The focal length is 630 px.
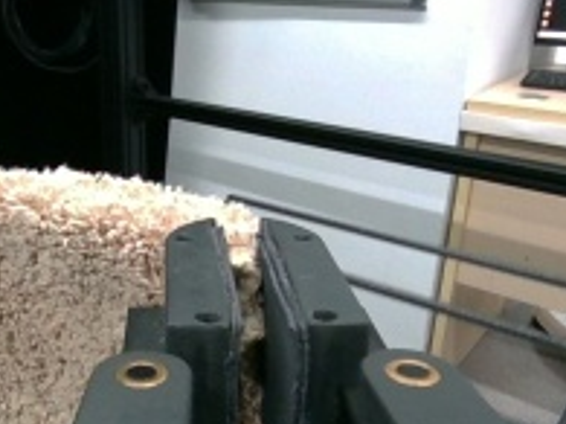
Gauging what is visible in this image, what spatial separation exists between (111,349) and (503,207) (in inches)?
52.51

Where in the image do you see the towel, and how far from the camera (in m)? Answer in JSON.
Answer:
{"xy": [47, 306], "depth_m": 0.148}

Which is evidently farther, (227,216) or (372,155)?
(372,155)

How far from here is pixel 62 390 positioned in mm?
151

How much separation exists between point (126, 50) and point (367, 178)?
2.015 feet

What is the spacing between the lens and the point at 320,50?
1453 mm

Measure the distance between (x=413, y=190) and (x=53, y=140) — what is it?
0.874 metres

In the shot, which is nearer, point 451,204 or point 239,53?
point 451,204

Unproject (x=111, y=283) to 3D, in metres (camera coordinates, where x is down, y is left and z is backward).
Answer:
(0.016, 0.038, -0.134)

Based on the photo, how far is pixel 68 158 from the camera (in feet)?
5.224

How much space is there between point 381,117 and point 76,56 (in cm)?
70.8

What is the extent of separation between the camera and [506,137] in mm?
1297

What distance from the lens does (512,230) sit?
1.381 meters

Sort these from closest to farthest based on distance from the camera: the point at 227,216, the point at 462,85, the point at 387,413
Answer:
1. the point at 387,413
2. the point at 227,216
3. the point at 462,85

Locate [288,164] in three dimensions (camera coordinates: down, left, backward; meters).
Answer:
(-0.117, -0.008, -1.587)

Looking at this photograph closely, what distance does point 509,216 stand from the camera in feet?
4.515

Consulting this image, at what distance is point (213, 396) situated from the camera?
77mm

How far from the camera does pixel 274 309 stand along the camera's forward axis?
0.088m
